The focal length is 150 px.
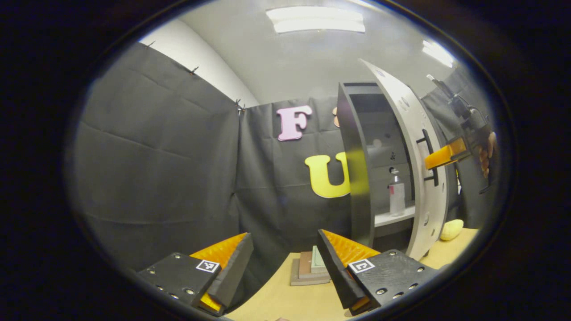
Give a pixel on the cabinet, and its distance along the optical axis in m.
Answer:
(357, 169), 0.545 m

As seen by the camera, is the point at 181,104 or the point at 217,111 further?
the point at 217,111

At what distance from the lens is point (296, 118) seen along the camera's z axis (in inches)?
43.01

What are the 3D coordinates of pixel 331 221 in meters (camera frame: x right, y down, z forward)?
(0.298, 0.436, 0.809)

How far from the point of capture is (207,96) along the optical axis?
2.740 ft

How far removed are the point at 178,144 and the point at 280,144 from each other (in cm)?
70.4

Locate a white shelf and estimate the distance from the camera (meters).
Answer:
(392, 218), 0.380 meters

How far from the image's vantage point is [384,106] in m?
0.632

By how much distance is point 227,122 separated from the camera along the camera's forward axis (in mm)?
1054

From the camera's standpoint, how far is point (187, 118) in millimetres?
661

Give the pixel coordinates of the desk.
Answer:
(303,298)

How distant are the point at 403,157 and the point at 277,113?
1029 millimetres

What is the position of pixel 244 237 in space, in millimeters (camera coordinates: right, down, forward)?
(-44, 92, 129)

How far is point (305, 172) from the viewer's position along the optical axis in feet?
3.111

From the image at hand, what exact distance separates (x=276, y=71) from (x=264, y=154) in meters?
1.833

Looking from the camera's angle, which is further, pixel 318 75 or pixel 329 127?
pixel 318 75

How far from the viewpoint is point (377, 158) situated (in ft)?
2.260

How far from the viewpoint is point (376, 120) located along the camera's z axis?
741 mm

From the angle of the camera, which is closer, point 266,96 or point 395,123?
point 395,123

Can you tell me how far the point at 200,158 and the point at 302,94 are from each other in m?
2.495
